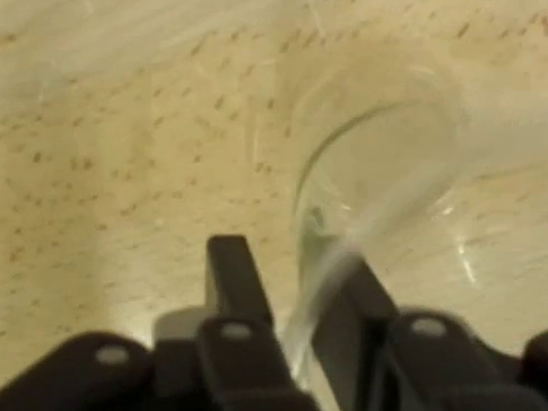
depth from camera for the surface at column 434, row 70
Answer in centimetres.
Approximately 23 cm.
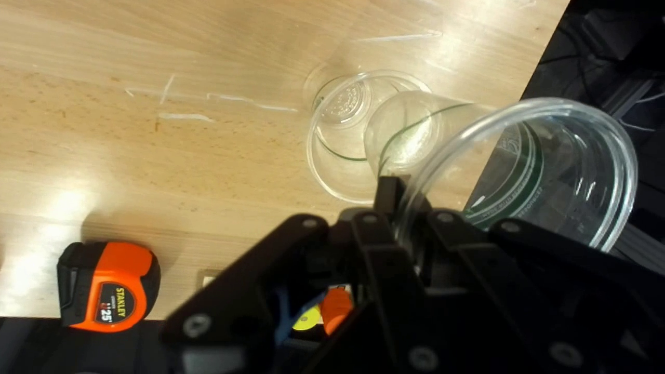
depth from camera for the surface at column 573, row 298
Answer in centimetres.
Approximately 10 cm.
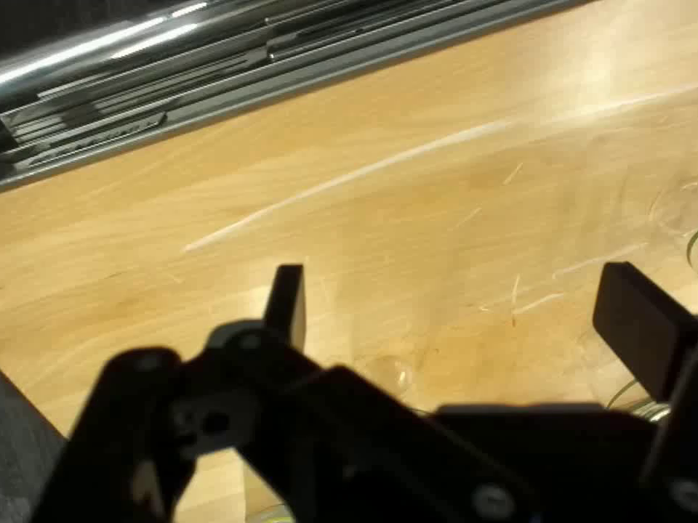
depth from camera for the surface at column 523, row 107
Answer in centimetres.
Approximately 34 cm.
